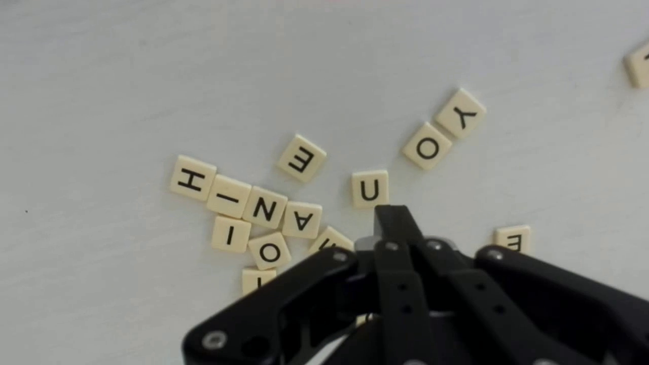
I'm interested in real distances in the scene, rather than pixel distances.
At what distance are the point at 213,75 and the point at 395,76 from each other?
8.3cm

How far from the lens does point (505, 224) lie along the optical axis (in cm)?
20.6

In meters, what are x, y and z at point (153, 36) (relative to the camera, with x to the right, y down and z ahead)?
(-0.074, -0.063, 0.158)

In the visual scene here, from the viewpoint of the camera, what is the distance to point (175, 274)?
19.8 centimetres

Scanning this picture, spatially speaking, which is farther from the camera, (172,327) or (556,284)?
(172,327)

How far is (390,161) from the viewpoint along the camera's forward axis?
0.187 meters

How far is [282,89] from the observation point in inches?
6.70

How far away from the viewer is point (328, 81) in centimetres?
17.1

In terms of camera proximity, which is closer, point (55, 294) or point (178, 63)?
point (178, 63)

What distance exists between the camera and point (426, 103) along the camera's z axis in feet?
0.584

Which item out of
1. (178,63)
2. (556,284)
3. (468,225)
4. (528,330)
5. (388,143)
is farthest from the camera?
(468,225)

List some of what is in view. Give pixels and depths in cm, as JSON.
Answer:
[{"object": "tile", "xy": [302, 219], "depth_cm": 18.9}]

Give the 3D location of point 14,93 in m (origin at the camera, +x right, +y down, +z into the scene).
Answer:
(-0.136, -0.040, 0.162)

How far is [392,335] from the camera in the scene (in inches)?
3.07

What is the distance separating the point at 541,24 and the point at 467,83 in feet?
0.134

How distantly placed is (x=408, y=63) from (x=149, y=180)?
0.134m

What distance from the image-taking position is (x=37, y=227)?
7.22 inches

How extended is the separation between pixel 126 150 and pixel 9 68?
5.5 centimetres
